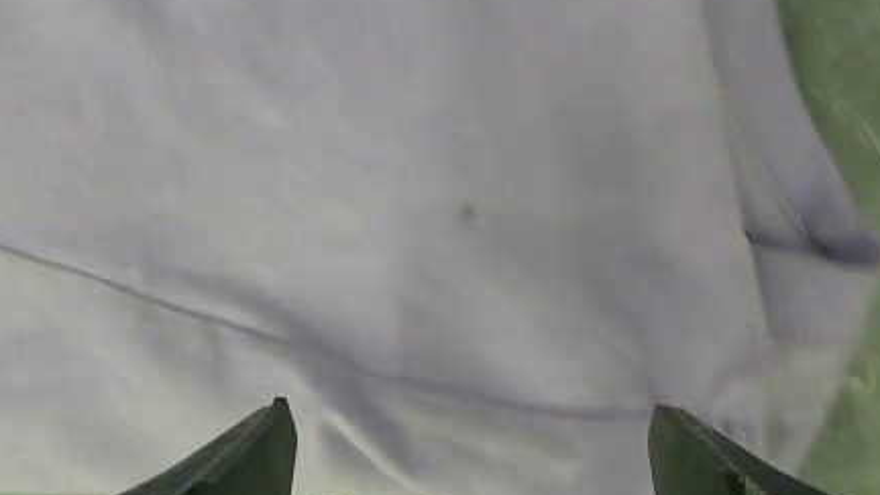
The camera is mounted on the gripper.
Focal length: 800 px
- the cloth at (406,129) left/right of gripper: Left.
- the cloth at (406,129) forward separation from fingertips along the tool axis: 7.9 centimetres.
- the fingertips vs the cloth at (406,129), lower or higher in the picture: Lower.
